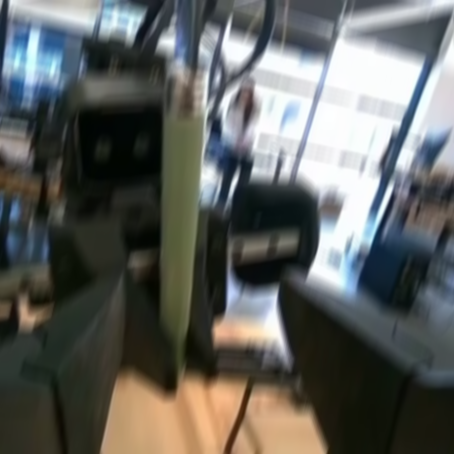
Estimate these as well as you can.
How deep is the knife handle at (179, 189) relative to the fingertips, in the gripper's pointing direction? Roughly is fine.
8 millimeters
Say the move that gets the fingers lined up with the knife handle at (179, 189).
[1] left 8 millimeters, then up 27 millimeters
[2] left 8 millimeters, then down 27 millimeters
1
